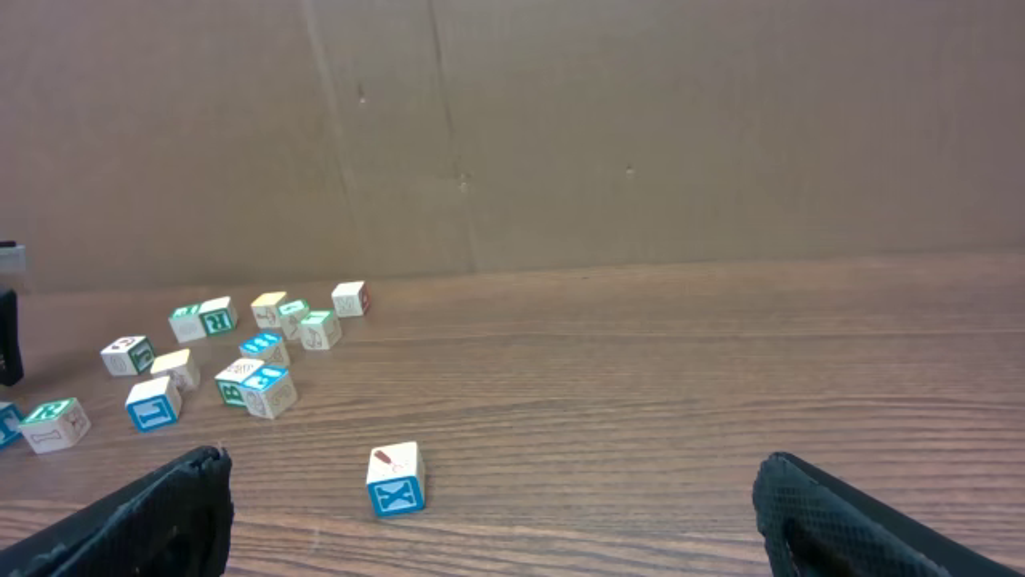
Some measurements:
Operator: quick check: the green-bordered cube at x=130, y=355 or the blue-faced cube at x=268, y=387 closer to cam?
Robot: The blue-faced cube.
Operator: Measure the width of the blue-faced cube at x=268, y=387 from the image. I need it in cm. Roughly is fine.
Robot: 4 cm.
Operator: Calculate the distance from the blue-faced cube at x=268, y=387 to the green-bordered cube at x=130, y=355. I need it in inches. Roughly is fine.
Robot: 8 in.
